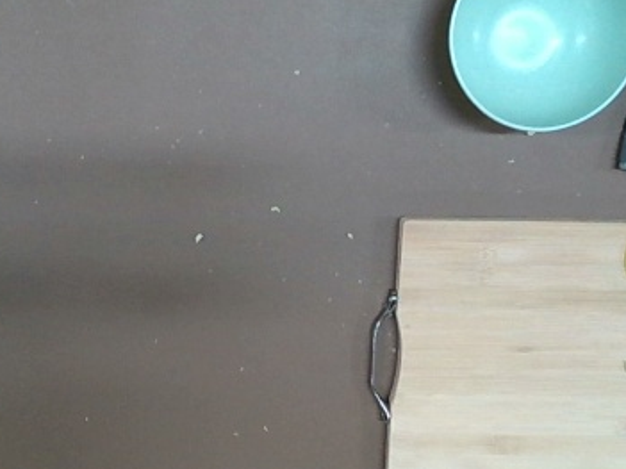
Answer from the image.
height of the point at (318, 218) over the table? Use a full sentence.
Measured up from the table, the point at (318, 218) is at 0.0 inches.
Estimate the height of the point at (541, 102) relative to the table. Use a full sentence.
Relative to the table, the height of the point at (541, 102) is 1.1 inches.
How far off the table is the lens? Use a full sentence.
The lens's height over the table is 21.7 inches.
